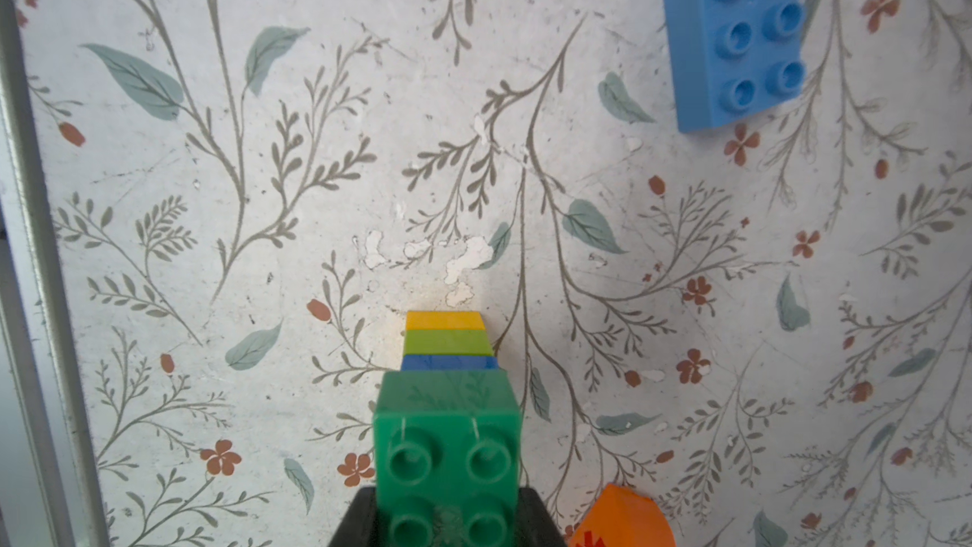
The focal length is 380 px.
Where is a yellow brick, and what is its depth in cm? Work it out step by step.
Location: (418, 320)
Edge pixels: (406, 320), (482, 320)
Apparent size = 482 - 406 = 76 px
Real size ≈ 3.1 cm
Depth = focal length * real size / apparent size = 380 * 3.1 / 76 = 15.5 cm
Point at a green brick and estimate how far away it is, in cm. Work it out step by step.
Location: (448, 426)
Edge pixels: (378, 505), (515, 505)
Apparent size = 515 - 378 = 137 px
Real size ≈ 3.0 cm
Depth = focal length * real size / apparent size = 380 * 3.0 / 137 = 8.3 cm
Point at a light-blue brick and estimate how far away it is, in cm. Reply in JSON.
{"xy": [735, 12], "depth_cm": 12.6}
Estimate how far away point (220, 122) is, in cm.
14.0
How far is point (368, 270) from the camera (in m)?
0.159
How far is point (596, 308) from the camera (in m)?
0.170
